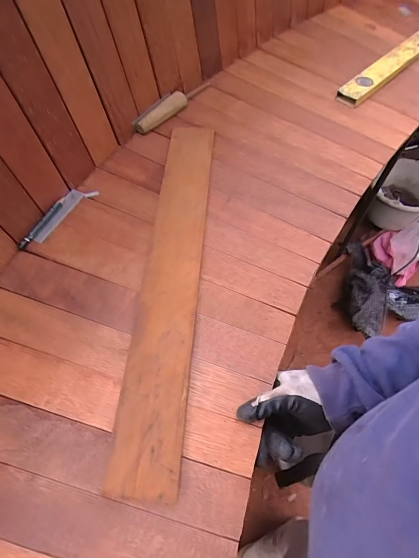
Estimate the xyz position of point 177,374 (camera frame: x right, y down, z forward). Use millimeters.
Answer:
(-39, 116, 409)

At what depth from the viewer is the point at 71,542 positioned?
1.102 ft

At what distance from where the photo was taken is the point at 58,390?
1.340 ft

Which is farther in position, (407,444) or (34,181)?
(34,181)

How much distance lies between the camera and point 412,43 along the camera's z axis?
0.75m

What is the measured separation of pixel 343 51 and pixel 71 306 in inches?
32.44

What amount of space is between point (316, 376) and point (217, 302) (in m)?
0.16

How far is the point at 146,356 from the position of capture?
42.0 centimetres

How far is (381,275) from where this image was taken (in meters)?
1.35

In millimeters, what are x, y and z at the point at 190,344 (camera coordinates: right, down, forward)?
(-24, 84, 434)

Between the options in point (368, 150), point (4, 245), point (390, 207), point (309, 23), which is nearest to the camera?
point (4, 245)

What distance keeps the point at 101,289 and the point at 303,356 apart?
38.97 inches

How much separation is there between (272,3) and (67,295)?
2.681 feet

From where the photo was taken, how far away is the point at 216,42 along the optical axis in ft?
2.34

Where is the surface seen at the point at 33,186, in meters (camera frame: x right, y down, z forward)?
(-0.265, -0.140, 0.506)

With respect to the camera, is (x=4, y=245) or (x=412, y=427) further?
(x=4, y=245)

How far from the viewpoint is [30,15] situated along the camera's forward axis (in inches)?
16.72

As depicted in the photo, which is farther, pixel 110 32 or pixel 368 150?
pixel 368 150

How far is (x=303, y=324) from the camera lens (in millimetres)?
1315

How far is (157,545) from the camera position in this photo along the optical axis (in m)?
0.33

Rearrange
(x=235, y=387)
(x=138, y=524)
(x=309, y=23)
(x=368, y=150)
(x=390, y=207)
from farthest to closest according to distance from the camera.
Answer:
(x=390, y=207) > (x=309, y=23) > (x=368, y=150) > (x=235, y=387) > (x=138, y=524)

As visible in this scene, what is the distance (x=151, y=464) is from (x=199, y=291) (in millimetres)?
218

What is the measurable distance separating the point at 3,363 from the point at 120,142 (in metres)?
0.43
